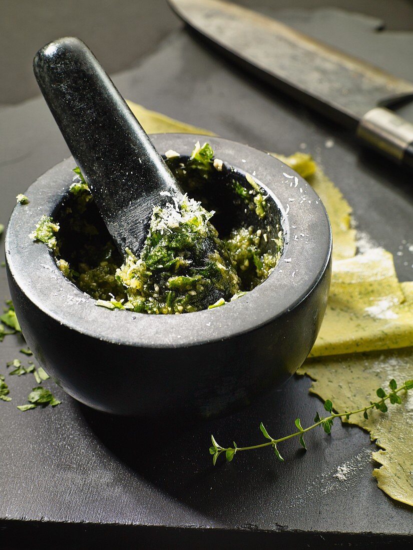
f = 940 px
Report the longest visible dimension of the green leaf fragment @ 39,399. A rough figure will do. My estimate is 0.02 m.
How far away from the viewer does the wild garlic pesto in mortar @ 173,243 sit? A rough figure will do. The wild garlic pesto in mortar @ 173,243 sits about 0.39 m away.
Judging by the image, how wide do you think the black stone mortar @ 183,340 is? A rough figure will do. I'd estimate 0.12 m.
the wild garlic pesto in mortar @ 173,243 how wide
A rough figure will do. Probably around 0.10 m.
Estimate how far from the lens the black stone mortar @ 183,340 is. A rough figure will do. The camera is 0.35 m from the black stone mortar @ 183,340.
